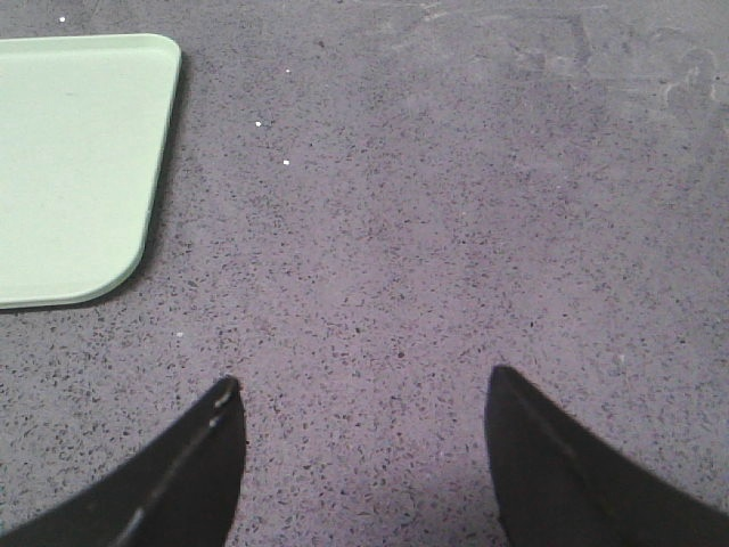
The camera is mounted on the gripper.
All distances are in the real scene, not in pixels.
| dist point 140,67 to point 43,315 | 0.234 m |
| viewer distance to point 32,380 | 0.285 m |
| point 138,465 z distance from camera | 0.080 m |
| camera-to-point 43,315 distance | 0.309 m |
